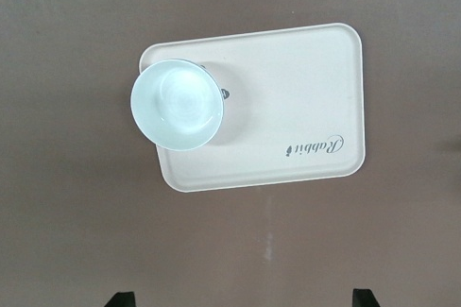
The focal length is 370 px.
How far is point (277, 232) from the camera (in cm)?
60.1
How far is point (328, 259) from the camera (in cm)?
61.7
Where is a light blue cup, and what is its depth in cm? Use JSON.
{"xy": [177, 102], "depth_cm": 51.3}
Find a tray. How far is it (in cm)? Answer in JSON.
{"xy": [292, 127], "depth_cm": 54.0}
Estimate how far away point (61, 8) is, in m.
0.490
